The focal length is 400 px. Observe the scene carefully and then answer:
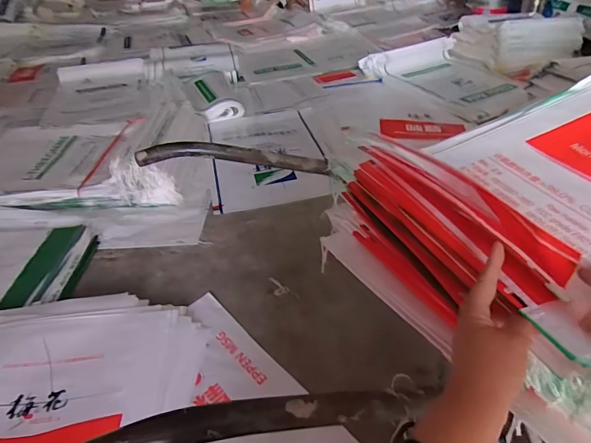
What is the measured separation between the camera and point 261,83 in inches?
95.96

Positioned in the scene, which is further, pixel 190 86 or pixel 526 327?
pixel 190 86

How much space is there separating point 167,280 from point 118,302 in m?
0.14

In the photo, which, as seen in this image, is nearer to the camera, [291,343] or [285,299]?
[291,343]

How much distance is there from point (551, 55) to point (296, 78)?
1467 mm

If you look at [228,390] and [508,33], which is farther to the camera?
[508,33]

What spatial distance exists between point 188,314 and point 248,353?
0.20 metres

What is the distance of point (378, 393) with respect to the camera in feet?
1.41

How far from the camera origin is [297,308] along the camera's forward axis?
1.07m

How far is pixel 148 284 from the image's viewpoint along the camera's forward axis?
114.3 centimetres

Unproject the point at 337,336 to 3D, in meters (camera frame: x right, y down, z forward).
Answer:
(0.105, 0.286, 1.008)

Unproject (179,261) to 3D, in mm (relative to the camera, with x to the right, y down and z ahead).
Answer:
(-349, 121, 1215)

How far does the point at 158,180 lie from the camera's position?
1.41 m

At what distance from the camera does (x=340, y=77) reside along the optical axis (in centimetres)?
242.7

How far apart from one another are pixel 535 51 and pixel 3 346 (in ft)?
8.96

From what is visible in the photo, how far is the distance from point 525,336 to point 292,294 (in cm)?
76.9

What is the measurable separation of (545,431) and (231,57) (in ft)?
8.86

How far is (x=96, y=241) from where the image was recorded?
129.9 centimetres

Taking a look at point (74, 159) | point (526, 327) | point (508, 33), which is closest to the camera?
point (526, 327)

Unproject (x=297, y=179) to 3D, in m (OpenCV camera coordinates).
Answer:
(0.009, -0.156, 1.517)

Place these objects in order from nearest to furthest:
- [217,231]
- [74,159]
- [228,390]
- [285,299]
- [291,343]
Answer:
[228,390] < [291,343] < [285,299] < [217,231] < [74,159]

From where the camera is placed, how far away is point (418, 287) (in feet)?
2.02

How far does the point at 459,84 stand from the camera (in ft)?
6.92
